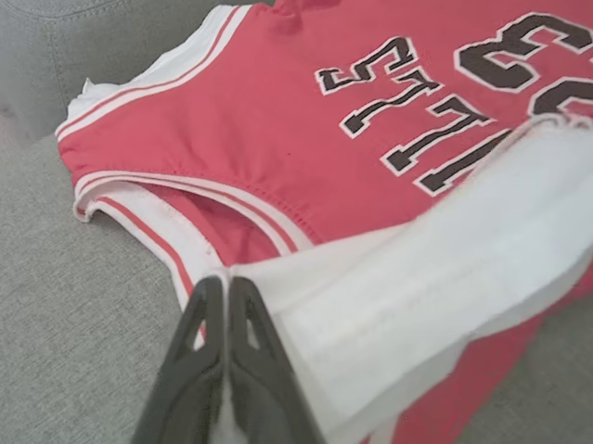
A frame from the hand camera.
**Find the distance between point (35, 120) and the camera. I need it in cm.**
Estimated at 45.5 cm.

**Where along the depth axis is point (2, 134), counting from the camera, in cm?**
Point (2, 134) sits about 74.9 cm away.

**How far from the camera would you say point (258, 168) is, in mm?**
That's 217 mm.

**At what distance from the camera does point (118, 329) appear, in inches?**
Point (118, 329) sits about 6.9 in away.

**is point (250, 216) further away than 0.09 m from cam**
Yes

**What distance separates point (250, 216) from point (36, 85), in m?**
Around 0.353 m.

